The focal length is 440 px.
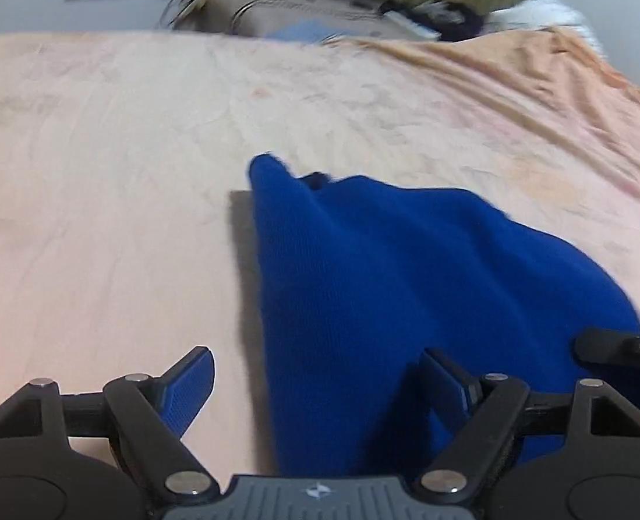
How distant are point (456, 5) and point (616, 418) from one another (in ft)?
4.137

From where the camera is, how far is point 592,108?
24.04 inches

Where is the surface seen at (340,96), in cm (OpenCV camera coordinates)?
(2.2, -17.9, 45.2)

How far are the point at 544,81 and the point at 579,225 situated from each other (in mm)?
412

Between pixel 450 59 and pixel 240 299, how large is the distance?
1.933 ft

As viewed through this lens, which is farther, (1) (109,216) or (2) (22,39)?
(2) (22,39)

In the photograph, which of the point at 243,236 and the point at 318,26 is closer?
the point at 243,236

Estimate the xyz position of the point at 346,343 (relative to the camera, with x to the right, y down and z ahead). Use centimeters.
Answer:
(1.0, 3.1, 16.2)

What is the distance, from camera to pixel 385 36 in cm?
92.2

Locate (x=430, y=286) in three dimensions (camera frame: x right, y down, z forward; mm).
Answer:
(56, 13, 215)

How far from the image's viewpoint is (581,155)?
49.8cm

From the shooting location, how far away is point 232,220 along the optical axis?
264 mm

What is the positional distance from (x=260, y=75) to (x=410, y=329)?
1.213 feet

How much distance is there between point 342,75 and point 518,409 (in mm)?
503

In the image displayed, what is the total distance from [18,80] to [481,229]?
0.446m

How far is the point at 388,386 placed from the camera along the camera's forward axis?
0.497ft

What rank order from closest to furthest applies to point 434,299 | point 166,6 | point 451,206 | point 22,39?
point 434,299 → point 451,206 → point 22,39 → point 166,6

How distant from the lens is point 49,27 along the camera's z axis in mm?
964

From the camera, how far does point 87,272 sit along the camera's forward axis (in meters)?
0.205

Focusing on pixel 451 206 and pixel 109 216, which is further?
pixel 451 206

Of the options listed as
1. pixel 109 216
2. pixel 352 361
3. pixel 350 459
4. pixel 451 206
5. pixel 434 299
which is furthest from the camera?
pixel 451 206

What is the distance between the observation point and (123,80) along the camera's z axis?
0.372 metres

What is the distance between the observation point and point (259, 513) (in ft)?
0.171
